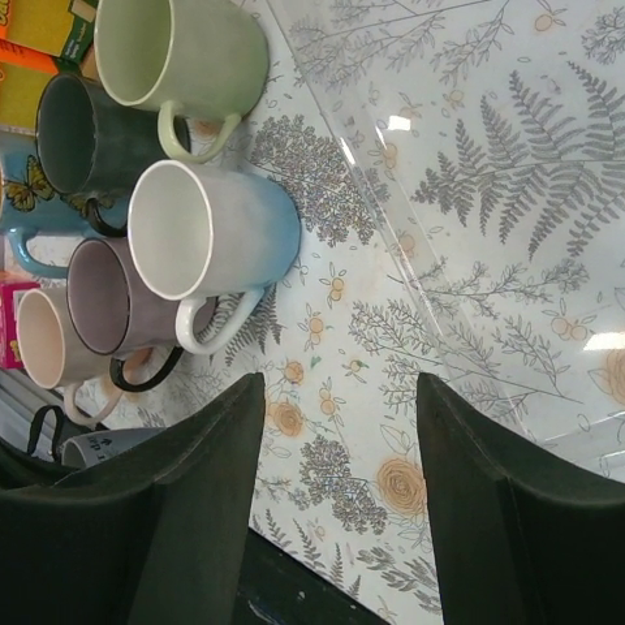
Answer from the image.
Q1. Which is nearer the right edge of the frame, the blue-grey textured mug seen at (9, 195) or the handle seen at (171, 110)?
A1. the handle

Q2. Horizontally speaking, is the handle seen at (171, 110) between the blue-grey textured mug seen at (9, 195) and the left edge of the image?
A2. no

